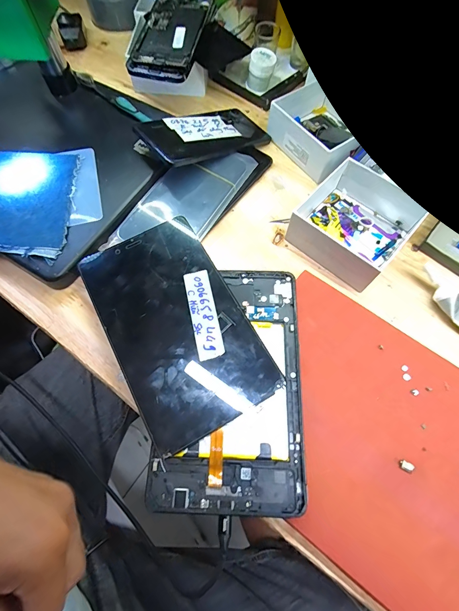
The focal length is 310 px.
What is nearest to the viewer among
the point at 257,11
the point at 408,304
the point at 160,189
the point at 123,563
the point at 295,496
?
the point at 295,496

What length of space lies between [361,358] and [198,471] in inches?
6.87

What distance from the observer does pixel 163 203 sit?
34.2 centimetres

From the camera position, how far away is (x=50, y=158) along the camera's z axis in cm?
34.6

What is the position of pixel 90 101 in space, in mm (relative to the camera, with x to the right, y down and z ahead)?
(-179, -263, 392)

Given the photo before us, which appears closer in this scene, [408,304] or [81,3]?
[408,304]

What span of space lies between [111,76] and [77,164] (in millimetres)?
203

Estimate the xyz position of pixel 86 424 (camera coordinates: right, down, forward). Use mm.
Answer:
(-199, 165, 423)

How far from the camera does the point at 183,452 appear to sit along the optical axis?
0.251 metres

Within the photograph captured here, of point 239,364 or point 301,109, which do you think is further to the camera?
point 301,109

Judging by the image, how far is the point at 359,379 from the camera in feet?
0.906

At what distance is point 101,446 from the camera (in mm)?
438

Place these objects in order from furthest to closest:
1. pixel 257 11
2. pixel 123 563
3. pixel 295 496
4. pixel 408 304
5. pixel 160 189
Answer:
pixel 257 11 → pixel 123 563 → pixel 160 189 → pixel 408 304 → pixel 295 496

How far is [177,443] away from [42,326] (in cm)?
17.7

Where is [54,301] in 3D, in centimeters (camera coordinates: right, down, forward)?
(-17.9, -0.4, 31.3)

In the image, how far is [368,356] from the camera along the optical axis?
0.932 ft

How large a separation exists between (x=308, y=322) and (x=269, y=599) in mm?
346

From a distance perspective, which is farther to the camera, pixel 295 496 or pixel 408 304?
pixel 408 304

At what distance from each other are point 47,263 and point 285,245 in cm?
24.6

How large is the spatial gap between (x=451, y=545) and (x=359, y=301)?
0.676 ft

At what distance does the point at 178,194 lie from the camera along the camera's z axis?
0.345m

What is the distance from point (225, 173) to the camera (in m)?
0.348

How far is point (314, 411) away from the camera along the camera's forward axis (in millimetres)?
267
